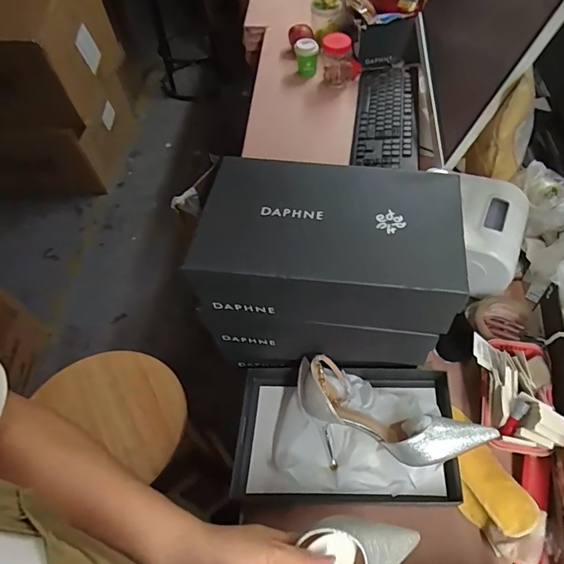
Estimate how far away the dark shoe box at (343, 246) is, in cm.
52.9
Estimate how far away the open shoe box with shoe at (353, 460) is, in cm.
60.8
